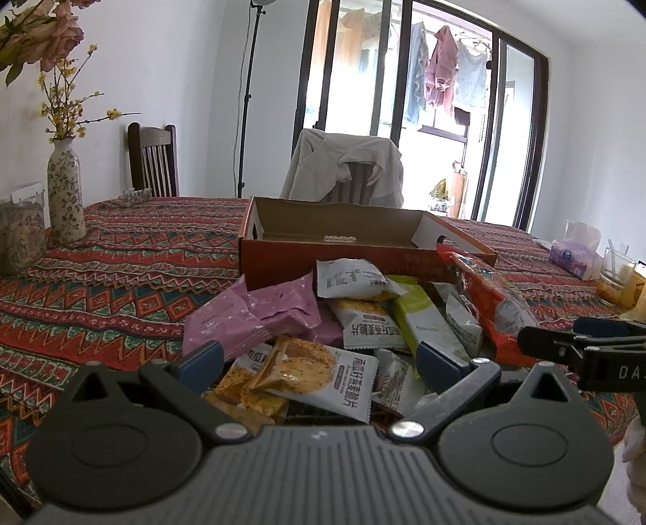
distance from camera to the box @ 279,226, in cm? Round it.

It's 53 cm away.

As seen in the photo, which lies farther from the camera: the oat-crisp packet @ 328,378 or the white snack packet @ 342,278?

It would be the white snack packet.

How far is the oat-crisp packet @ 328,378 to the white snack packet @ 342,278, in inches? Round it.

About 4 in.

